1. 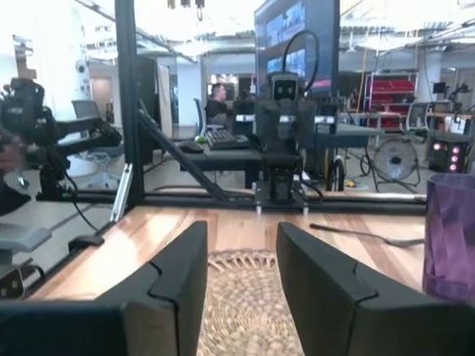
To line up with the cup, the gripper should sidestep right.
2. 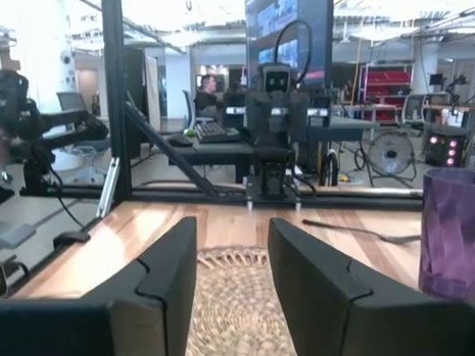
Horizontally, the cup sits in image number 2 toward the right.
